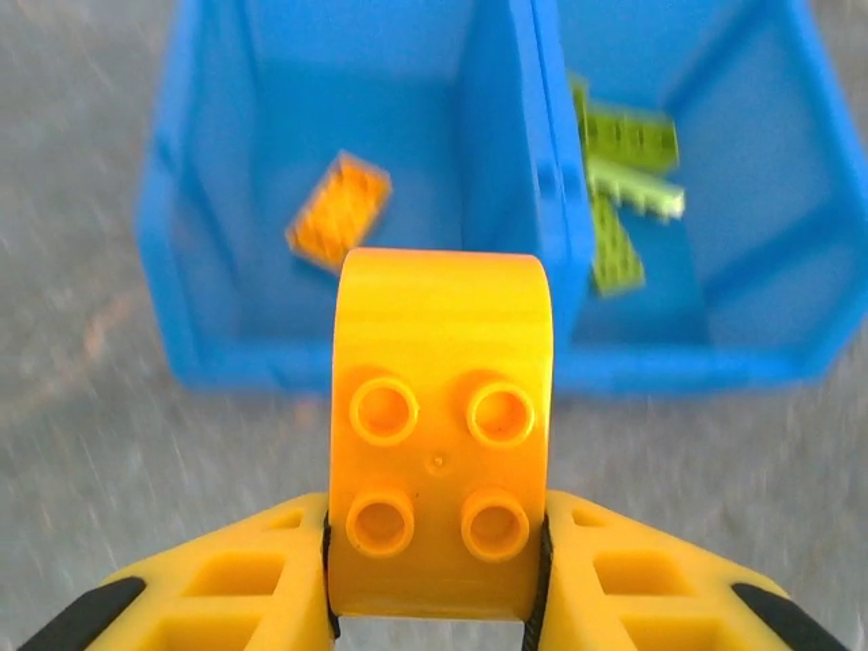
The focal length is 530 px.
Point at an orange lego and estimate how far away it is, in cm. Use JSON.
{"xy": [339, 216], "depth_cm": 28.9}
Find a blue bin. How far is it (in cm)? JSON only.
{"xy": [752, 301], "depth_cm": 28.9}
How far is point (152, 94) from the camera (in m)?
0.325
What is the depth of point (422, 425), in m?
0.076
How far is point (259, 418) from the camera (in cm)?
26.9
